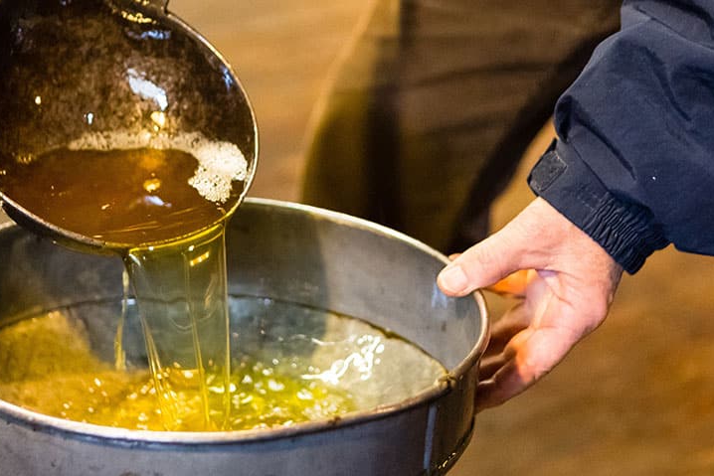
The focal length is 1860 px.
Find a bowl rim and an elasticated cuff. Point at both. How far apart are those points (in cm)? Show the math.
Bowl rim: pixel (188, 436), depth ≈ 98.7 cm
Elasticated cuff: pixel (596, 208), depth ≈ 120.4 cm
Offset in the image plane ≈ 27.8 cm
Depth offset = 120.4 − 98.7 = 21.7 cm
Total distance = √(offset in the image plane² + depth offset²) = √(27.8² + 21.7²) = 35.3 cm
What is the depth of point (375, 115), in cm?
166.3
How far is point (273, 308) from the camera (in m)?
1.295
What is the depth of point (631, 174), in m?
1.189
